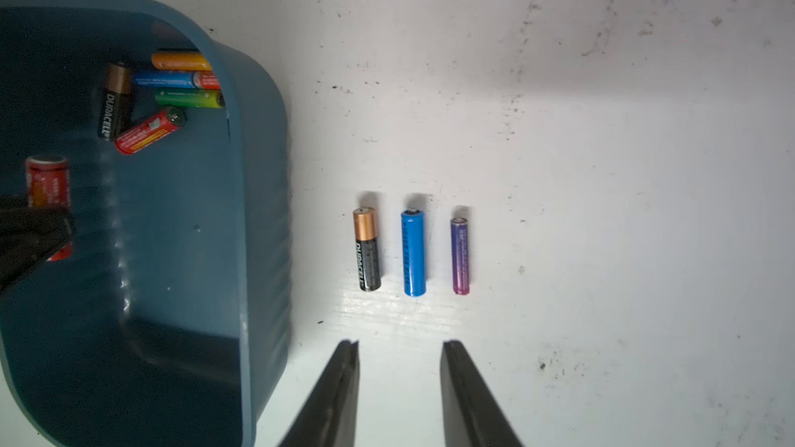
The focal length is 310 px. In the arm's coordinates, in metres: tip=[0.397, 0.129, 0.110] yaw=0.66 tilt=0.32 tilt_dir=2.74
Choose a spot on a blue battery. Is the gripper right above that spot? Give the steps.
Blue battery: pixel (411, 218)
Where the gripper would land: (417, 243)
Error right in the picture ≈ -0.003 m
Error up in the picture ≈ 0.014 m
Picture right, in the arm's axes = (cos(yaw), sin(yaw)) = (cos(0.66), sin(0.66)) = (0.790, 0.613)
Picture up, in the arm's axes = (-sin(yaw), cos(yaw)) = (-0.613, 0.790)
Move = error right × picture right + error up × picture up = -0.003 × (0.790, 0.613) + 0.014 × (-0.613, 0.790) = (-0.011, 0.009) m
Target = tip + move = (0.397, 0.129) + (-0.011, 0.009) = (0.386, 0.138) m
Length of the move = √((-0.011)² + 0.009²) = 0.014 m
Lined up (within 0.02 m)? 0.014 < 0.02, so yes
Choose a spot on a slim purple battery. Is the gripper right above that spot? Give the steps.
Slim purple battery: pixel (457, 223)
Where the gripper would land: (417, 243)
Error right in the picture ≈ 0.023 m
Error up in the picture ≈ 0.012 m
Picture right, in the arm's axes = (cos(yaw), sin(yaw)) = (cos(0.66), sin(0.66)) = (0.790, 0.613)
Picture up, in the arm's axes = (-sin(yaw), cos(yaw)) = (-0.613, 0.790)
Move = error right × picture right + error up × picture up = 0.023 × (0.790, 0.613) + 0.012 × (-0.613, 0.790) = (0.011, 0.024) m
Target = tip + move = (0.397, 0.129) + (0.011, 0.024) = (0.408, 0.153) m
Length of the move = √(0.011² + 0.024²) = 0.026 m
Lined up (within 0.02 m)? 0.026 ≥ 0.02, so no
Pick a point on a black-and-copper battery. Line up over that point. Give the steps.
Black-and-copper battery: pixel (365, 215)
Where the gripper would land: (417, 243)
Error right in the picture ≈ -0.031 m
Error up in the picture ≈ 0.014 m
Picture right, in the arm's axes = (cos(yaw), sin(yaw)) = (cos(0.66), sin(0.66)) = (0.790, 0.613)
Picture up, in the arm's axes = (-sin(yaw), cos(yaw)) = (-0.613, 0.790)
Move = error right × picture right + error up × picture up = -0.031 × (0.790, 0.613) + 0.014 × (-0.613, 0.790) = (-0.033, -0.008) m
Target = tip + move = (0.397, 0.129) + (-0.033, -0.008) = (0.364, 0.121) m
Length of the move = √((-0.033)² + (-0.008)²) = 0.034 m
Lined up before the move (within 0.02 m)? 0.034 ≥ 0.02, so no
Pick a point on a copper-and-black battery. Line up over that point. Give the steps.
Copper-and-black battery: pixel (114, 117)
Where the gripper would land: (417, 243)
Error right in the picture ≈ -0.198 m
Error up in the picture ≈ 0.066 m
Picture right, in the arm's axes = (cos(yaw), sin(yaw)) = (cos(0.66), sin(0.66)) = (0.790, 0.613)
Picture up, in the arm's axes = (-sin(yaw), cos(yaw)) = (-0.613, 0.790)
Move = error right × picture right + error up × picture up = -0.198 × (0.790, 0.613) + 0.066 × (-0.613, 0.790) = (-0.197, -0.069) m
Target = tip + move = (0.397, 0.129) + (-0.197, -0.069) = (0.200, 0.060) m
Length of the move = √((-0.197)² + (-0.069)²) = 0.209 m
Lined up before the move (within 0.02 m)? 0.209 ≥ 0.02, so no
